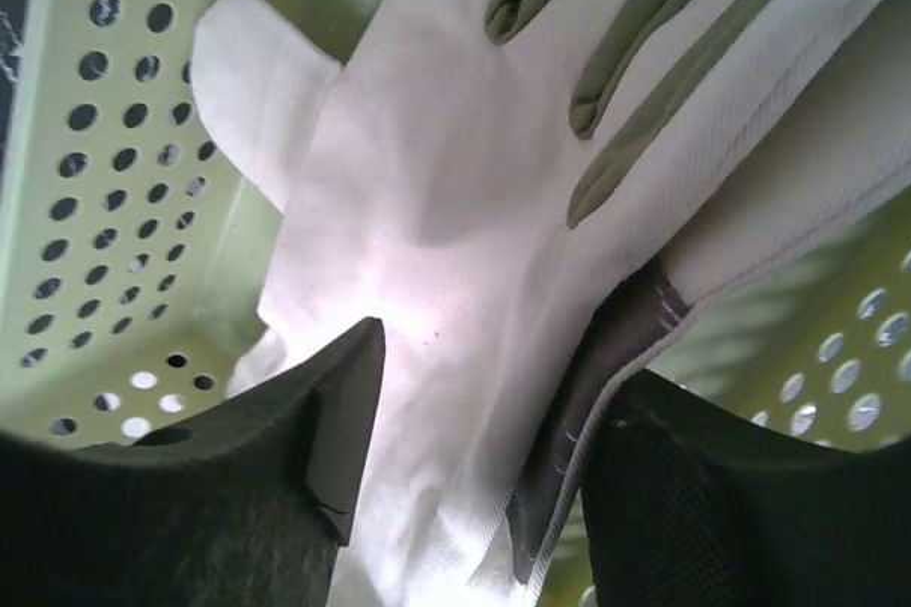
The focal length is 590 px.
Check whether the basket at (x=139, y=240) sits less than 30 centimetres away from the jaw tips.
Yes.
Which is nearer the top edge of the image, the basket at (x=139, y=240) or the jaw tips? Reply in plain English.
The basket at (x=139, y=240) is nearer the top of the image than the jaw tips.
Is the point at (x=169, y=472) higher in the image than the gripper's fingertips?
No.
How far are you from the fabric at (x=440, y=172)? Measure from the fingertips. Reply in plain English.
The fabric at (x=440, y=172) lies roughly 4 centimetres from the fingertips.
